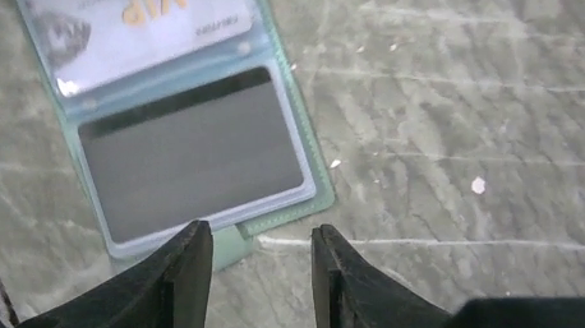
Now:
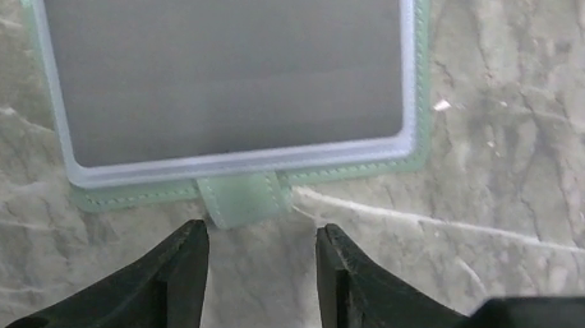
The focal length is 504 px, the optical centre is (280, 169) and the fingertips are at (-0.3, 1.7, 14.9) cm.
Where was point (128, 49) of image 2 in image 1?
[135, 168]
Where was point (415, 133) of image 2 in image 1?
[314, 180]
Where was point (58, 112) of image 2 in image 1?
[99, 214]
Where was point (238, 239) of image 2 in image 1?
[226, 281]
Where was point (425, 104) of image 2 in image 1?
[322, 164]
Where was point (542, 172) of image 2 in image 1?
[420, 193]
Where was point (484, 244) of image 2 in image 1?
[399, 251]
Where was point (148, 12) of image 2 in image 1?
[143, 145]
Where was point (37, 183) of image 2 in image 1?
[91, 267]
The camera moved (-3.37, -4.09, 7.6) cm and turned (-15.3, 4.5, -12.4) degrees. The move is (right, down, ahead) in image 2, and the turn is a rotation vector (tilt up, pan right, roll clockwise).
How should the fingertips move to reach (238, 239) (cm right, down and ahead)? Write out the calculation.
In image 1: (226, 281)
Lens distortion: small
Without the rotation = (226, 281) rotated by (15.3, -4.5, 12.4) degrees = (179, 128)
Shift in y = 128 - 239 = -111 px
Pixels from centre = 128 - 169 = -41 px
Depth = (focal length × move down - pixels from centre × move ahead) / shift = (504 × (-4.09) - (-41) × 7.6) / (-111) = (-2061.36 - (-311.6)) / (-111) = -1749.76 / (-111) = 15.8 cm
Right of the camera = (x - centre x) × depth / focal length = (238 - 280) × 15.8 / 504 = -1.3 cm
Down from the camera = (y - centre y) × depth / focal length = (239 - 169) × 15.8 / 504 = 2.2 cm
From the fingertips = (right, down, depth) - fingertips = (-1.3, 2.2, 15.8) - (-0.3, 1.7, 14.9) = (-1.0, 0.5, 0.9) cm
Would the fingertips close on that exact spot? yes
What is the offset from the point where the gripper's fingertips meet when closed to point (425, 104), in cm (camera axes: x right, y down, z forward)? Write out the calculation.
In image 1: (322, 164)
Lens distortion: small
Without the rotation = (322, 164) rotated by (15.3, -4.5, 12.4) degrees = (298, 32)
Shift in x = 298 - 425 = -127 px
Pixels from centre = 298 - 280 = 18 px
Depth = (focal length × move right - pixels from centre × move ahead) / shift = (504 × (-3.37) - 18 × 7.6) / (-127) = (-1698.48 - 136.8) / (-127) = -1835.28 / (-127) = 14.5 cm
Right of the camera = (x - centre x) × depth / focal length = (425 - 280) × 14.5 / 504 = 4.2 cm
Down from the camera = (y - centre y) × depth / focal length = (104 - 169) × 14.5 / 504 = -1.9 cm
From the fingertips = (right, down, depth) - fingertips = (4.2, -1.9, 14.5) - (-0.3, 1.7, 14.9) = (4.5, -3.6, -0.4) cm
Would the fingertips close on that exact spot? no
